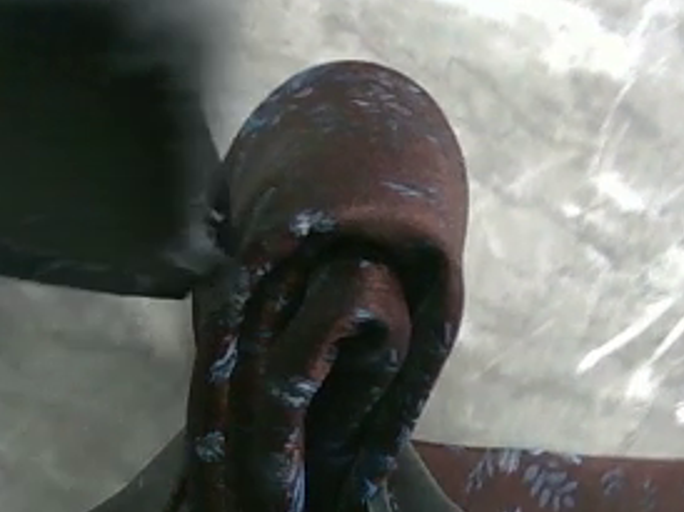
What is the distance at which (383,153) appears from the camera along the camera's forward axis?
105mm

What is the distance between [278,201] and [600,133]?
0.110 metres

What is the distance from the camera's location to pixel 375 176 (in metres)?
0.101

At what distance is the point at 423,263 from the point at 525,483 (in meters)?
0.075

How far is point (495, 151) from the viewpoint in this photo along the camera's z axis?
18.2 centimetres

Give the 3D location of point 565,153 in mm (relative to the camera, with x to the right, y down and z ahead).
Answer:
(42, -19, 187)

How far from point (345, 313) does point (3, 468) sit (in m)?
0.073

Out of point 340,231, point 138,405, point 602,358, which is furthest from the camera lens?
point 602,358

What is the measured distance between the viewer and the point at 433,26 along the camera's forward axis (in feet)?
0.608

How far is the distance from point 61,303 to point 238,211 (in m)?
0.062

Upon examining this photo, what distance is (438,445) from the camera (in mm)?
163

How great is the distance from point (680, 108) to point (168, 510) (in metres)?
0.141

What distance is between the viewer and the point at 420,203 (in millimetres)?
103

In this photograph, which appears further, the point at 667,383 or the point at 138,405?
the point at 667,383

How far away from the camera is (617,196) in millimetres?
188

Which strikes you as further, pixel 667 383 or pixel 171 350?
pixel 667 383

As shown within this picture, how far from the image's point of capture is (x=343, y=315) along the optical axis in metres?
0.096

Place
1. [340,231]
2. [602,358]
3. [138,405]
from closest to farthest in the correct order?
[340,231]
[138,405]
[602,358]

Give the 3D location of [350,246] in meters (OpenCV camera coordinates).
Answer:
(0.001, -0.001, 0.099)

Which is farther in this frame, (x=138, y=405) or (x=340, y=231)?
(x=138, y=405)

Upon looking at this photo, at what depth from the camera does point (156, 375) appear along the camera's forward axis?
15.3 cm

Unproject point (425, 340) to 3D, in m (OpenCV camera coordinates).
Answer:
(0.009, 0.009, 0.105)

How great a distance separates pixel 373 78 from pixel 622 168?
0.288 ft
